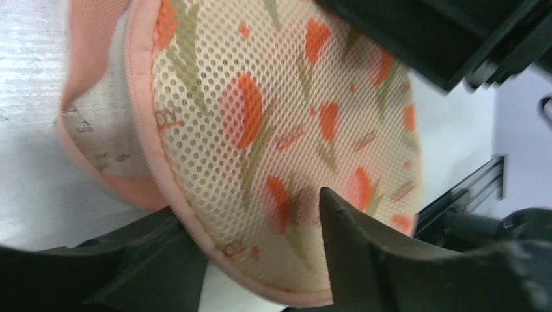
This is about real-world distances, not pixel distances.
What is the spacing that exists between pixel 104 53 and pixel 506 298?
0.143 m

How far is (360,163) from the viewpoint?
0.573 feet

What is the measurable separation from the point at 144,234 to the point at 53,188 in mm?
58

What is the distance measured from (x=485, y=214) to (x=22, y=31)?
0.666 meters

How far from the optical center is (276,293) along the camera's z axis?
0.130m

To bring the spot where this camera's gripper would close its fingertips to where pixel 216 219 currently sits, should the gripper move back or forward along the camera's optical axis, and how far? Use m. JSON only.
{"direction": "back", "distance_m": 0.038}

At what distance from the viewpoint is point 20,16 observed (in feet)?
0.328

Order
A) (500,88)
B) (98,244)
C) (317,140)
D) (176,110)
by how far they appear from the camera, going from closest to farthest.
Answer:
(98,244), (176,110), (317,140), (500,88)

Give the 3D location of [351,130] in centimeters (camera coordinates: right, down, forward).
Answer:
(4.7, -1.7, 17.0)

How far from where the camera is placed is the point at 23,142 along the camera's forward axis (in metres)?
0.103

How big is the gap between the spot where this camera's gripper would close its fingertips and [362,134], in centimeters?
7.2

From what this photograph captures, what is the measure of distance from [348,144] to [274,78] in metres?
0.066

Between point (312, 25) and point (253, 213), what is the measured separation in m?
0.095

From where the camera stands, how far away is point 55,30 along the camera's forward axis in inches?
4.18

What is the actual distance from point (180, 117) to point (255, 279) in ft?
0.251

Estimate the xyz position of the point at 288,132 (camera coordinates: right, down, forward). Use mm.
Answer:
(7, -13, 138)

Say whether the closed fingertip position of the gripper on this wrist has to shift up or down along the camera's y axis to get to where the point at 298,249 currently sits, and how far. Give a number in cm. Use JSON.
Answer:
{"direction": "down", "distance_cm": 2.9}

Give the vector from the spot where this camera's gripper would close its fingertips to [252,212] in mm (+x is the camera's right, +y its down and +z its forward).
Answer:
(-5, 6, -26)

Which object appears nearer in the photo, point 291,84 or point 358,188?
point 291,84

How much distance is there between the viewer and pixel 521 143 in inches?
21.00

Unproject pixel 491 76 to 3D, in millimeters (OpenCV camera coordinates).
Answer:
(102, -39, 132)

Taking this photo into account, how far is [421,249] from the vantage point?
67 millimetres

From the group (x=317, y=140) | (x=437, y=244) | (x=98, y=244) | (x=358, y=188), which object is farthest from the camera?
(x=437, y=244)

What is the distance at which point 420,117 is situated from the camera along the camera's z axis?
0.311m

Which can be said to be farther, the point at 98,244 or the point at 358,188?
the point at 358,188

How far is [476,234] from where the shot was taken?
0.335 m

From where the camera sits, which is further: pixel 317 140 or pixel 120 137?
pixel 317 140
